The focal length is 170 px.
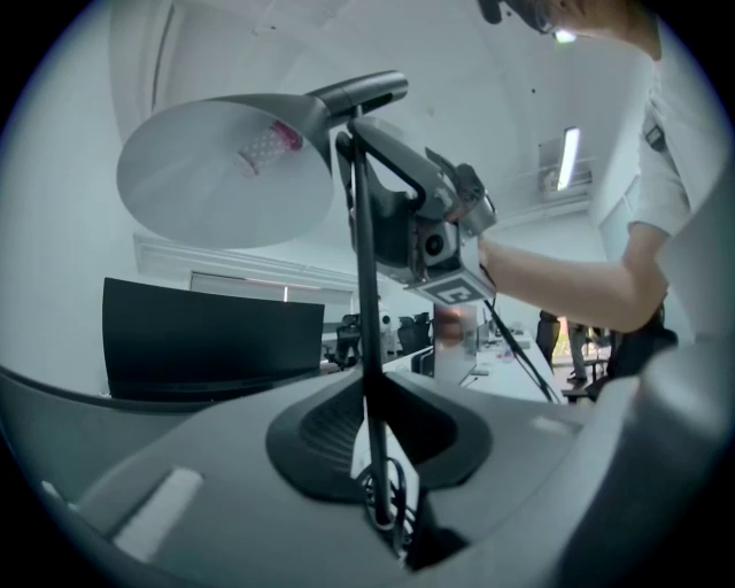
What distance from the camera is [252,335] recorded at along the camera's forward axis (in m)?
0.417

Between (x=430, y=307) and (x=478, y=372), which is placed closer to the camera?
(x=478, y=372)

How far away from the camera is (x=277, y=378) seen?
460mm

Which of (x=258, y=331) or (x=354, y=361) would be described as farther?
(x=354, y=361)

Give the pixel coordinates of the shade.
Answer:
(224, 171)

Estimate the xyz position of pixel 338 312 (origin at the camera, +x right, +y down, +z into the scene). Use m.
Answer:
(-0.782, 0.564, 4.292)

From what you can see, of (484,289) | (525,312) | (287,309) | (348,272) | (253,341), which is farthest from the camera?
(348,272)

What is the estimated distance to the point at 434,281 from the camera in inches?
5.58

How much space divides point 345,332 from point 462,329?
230.5 centimetres

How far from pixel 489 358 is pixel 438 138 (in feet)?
9.116

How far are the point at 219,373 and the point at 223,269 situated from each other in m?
3.022

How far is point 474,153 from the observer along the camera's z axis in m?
2.017

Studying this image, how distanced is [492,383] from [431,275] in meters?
1.108

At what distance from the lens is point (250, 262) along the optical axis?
2555mm

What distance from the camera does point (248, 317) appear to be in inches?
16.09

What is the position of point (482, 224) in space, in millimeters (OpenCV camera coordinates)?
(104, -61, 137)

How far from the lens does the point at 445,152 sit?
207.3cm

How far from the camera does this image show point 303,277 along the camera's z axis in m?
3.457
